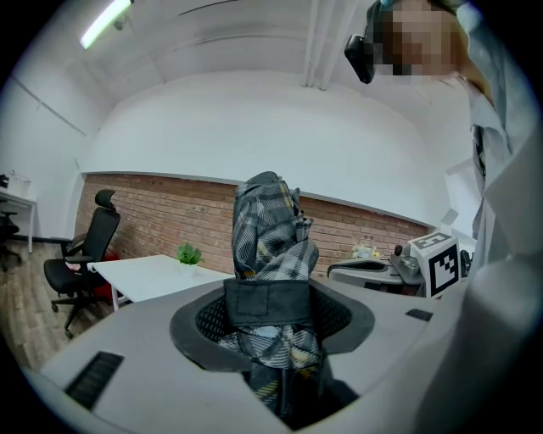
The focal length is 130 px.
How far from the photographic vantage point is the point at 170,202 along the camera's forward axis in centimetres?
100.3

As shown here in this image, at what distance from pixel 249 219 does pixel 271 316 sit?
0.070 meters

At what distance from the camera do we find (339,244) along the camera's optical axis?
0.974m

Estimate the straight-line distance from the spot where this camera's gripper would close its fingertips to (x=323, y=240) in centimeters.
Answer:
96.8

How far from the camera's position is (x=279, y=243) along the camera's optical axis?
95mm

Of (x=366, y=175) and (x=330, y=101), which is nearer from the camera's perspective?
(x=366, y=175)

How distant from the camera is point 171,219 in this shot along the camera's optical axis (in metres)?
0.979

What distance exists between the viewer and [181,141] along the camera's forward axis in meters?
0.942

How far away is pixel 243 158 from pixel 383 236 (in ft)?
4.726

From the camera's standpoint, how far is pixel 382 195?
0.901m

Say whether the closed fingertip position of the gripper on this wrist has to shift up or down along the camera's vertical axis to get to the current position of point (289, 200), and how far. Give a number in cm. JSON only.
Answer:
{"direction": "up", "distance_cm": 6.6}

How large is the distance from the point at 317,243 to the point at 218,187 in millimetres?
936

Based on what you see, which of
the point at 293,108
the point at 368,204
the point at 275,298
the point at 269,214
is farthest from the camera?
the point at 293,108

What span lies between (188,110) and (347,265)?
1787 millimetres

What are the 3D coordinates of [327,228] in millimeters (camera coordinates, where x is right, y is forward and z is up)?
(450, 991, -107)

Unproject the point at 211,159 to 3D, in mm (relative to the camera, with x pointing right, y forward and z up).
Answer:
(-473, 912, 440)

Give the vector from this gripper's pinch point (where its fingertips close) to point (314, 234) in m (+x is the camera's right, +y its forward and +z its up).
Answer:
(0.330, 0.871, -0.098)

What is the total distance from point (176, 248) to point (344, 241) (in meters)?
1.433

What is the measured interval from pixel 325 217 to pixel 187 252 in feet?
3.359

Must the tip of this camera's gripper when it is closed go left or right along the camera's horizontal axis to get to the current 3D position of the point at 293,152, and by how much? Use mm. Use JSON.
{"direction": "right", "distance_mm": 158}

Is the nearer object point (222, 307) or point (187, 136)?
point (222, 307)

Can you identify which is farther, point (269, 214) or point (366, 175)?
point (366, 175)

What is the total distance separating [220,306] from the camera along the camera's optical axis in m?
0.072

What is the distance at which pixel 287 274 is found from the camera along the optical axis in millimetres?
80

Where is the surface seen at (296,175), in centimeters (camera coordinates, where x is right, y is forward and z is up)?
(18.1, 90.2, 29.5)

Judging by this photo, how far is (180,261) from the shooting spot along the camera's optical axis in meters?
0.636

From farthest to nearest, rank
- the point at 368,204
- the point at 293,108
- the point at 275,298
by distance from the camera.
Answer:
the point at 293,108 → the point at 368,204 → the point at 275,298
